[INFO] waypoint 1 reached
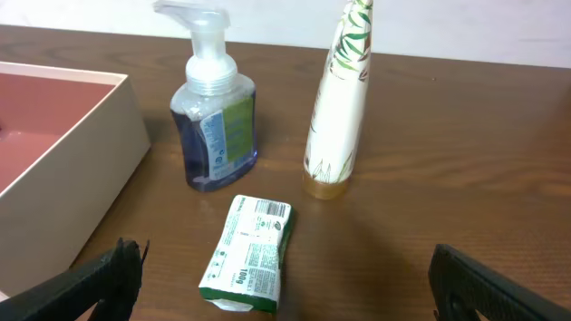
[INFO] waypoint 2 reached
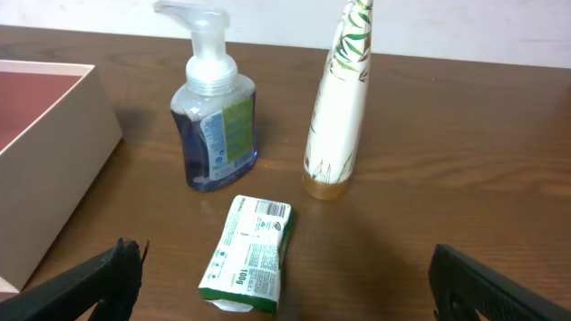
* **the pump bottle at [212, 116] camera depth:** 0.242m.
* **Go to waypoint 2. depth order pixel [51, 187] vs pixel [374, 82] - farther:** Pixel [374, 82].
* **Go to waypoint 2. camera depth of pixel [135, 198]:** 0.288m.
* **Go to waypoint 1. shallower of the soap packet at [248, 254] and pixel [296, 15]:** The soap packet at [248, 254].
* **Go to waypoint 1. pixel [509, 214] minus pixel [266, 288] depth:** 0.096m.
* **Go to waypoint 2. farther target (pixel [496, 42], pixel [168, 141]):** Pixel [496, 42].
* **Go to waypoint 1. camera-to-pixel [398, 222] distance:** 0.281m.
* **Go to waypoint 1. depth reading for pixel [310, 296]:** 0.227m.
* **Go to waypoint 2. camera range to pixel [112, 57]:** 0.509m.
